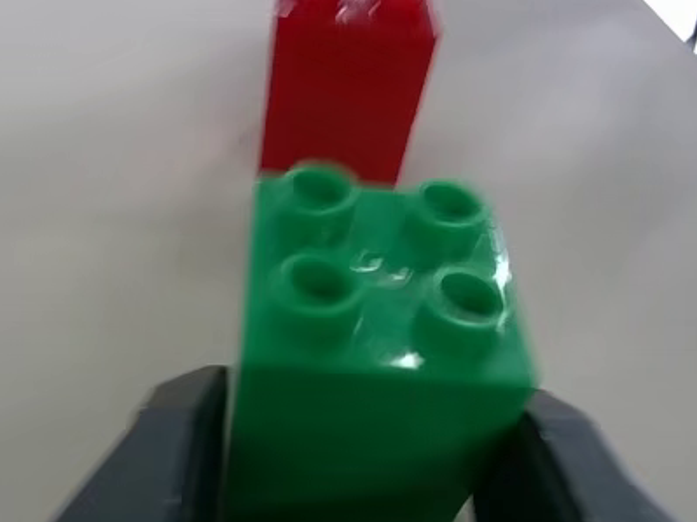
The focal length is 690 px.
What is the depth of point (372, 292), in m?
0.084
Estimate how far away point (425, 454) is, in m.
0.086
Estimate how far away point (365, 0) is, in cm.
13.2
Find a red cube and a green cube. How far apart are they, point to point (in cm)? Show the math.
Red cube: at (348, 74), depth ≈ 13.2 cm
Green cube: at (374, 346), depth ≈ 7.8 cm
Difference across the image ≈ 5.2 cm
Depth difference = 13.2 - 7.8 = 5.4 cm
Distance = √(difference across the image² + depth difference²) = √(5.2² + 5.4²) = 7.5 cm
